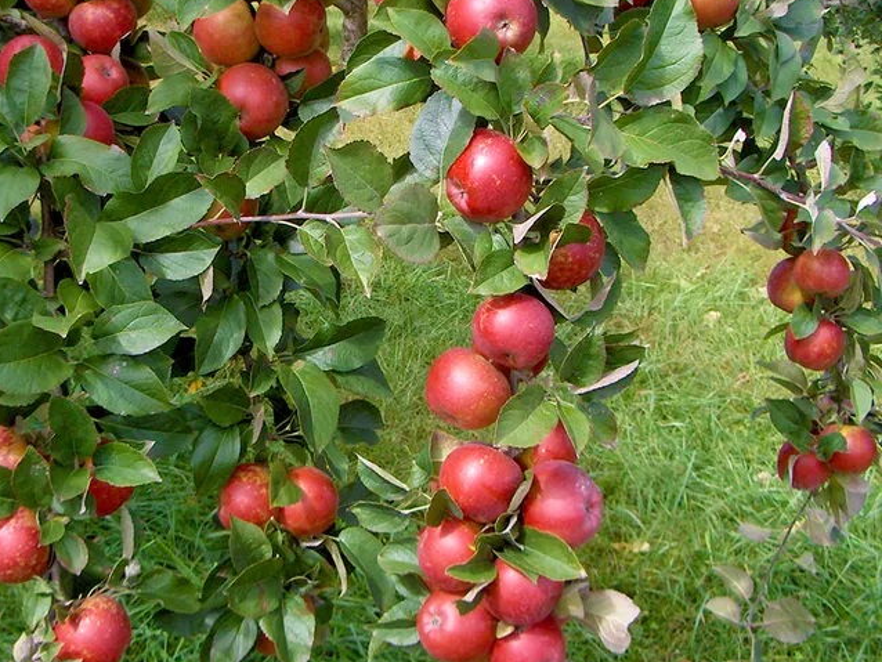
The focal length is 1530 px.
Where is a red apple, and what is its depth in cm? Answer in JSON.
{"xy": [492, 13], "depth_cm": 116.1}
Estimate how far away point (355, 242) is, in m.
1.324
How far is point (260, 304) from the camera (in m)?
1.437
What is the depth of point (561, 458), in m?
1.243
